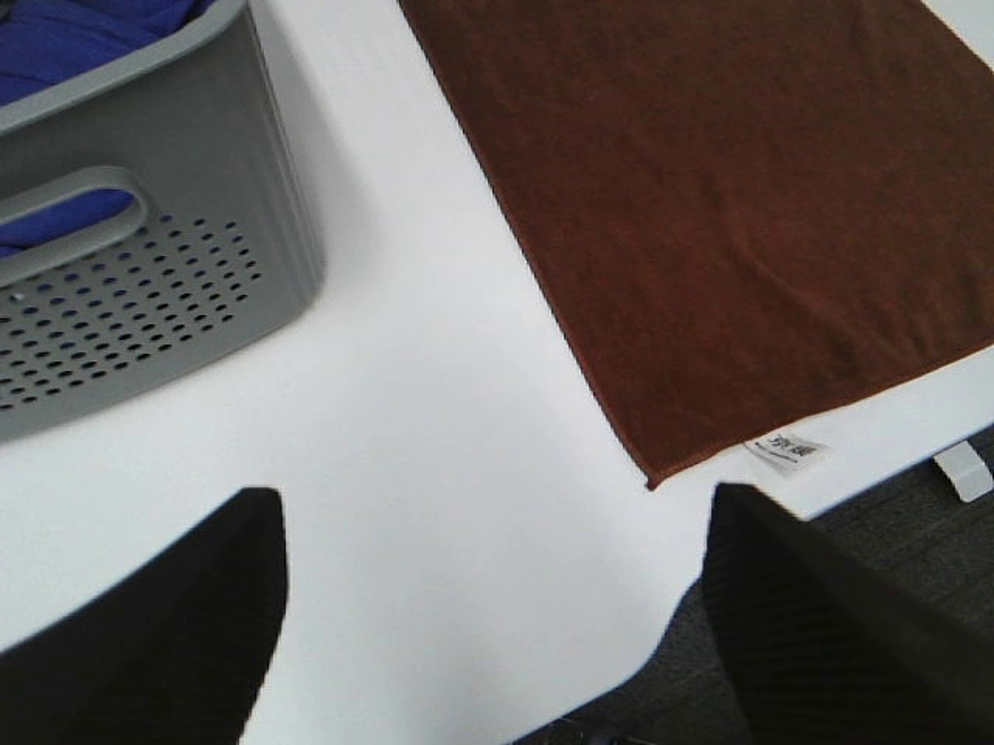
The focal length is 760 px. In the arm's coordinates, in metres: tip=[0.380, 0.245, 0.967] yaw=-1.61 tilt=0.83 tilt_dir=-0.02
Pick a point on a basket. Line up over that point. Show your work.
Basket: pixel (142, 294)
Spot straight below the gripper: (487, 657)
Gap right in the picture ≈ -0.146 m
Gap up in the picture ≈ 0.134 m
Picture right, in the arm's axes = (cos(yaw), sin(yaw)) = (cos(-1.61), sin(-1.61)) = (-0.039, -0.999)
Picture up, in the arm's axes = (-sin(yaw), cos(yaw)) = (0.999, -0.039)
Move = gap right × picture right + gap up × picture up = -0.146 × (-0.039, -0.999) + 0.134 × (0.999, -0.039) = (0.140, 0.141) m
New position = tip + move = (0.380, 0.245) + (0.140, 0.141) = (0.520, 0.386) m
Distance to move = √(0.140² + 0.141²) = 0.199 m
Lined up before moving (within 0.02 m)? 0.199 ≥ 0.02, so no
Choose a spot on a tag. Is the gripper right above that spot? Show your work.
Tag: pixel (788, 453)
Spot straight below the gripper: (487, 657)
Gap right in the picture ≈ 0.145 m
Gap up in the picture ≈ 0.094 m
Picture right, in the arm's axes = (cos(yaw), sin(yaw)) = (cos(-1.61), sin(-1.61)) = (-0.039, -0.999)
Picture up, in the arm's axes = (-sin(yaw), cos(yaw)) = (0.999, -0.039)
Move = gap right × picture right + gap up × picture up = 0.145 × (-0.039, -0.999) + 0.094 × (0.999, -0.039) = (0.088, -0.149) m
New position = tip + move = (0.380, 0.245) + (0.088, -0.149) = (0.468, 0.096) m
Distance to move = √(0.088² + (-0.149)²) = 0.173 m
Lined up (within 0.02 m)? 0.173 ≥ 0.02, so no
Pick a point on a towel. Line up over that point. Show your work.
Towel: pixel (730, 202)
Spot straight below the gripper: (487, 657)
Gap right in the picture ≈ 0.140 m
Gap up in the picture ≈ 0.251 m
Picture right, in the arm's axes = (cos(yaw), sin(yaw)) = (cos(-1.61), sin(-1.61)) = (-0.039, -0.999)
Picture up, in the arm's axes = (-sin(yaw), cos(yaw)) = (0.999, -0.039)
Move = gap right × picture right + gap up × picture up = 0.140 × (-0.039, -0.999) + 0.251 × (0.999, -0.039) = (0.245, -0.150) m
New position = tip + move = (0.380, 0.245) + (0.245, -0.150) = (0.625, 0.095) m
Distance to move = √(0.245² + (-0.150)²) = 0.287 m
Lined up before moving (within 0.02 m)? 0.287 ≥ 0.02, so no
